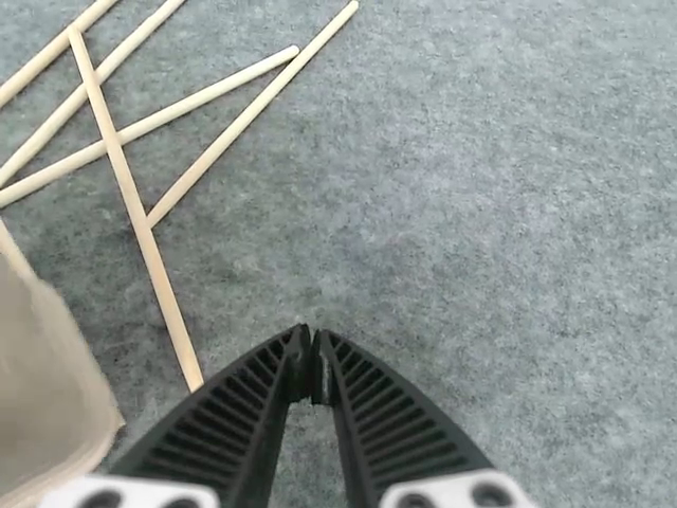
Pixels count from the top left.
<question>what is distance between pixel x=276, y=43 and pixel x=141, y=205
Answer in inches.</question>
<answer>around 4.6in</answer>
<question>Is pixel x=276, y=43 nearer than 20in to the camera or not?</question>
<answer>yes</answer>
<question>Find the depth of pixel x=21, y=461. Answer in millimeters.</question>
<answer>around 146mm</answer>
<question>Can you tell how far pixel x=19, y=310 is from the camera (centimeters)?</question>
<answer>around 16.8cm</answer>
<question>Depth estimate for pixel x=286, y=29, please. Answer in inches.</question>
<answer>around 10.2in</answer>
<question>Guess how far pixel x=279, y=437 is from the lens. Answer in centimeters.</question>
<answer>around 11.2cm</answer>
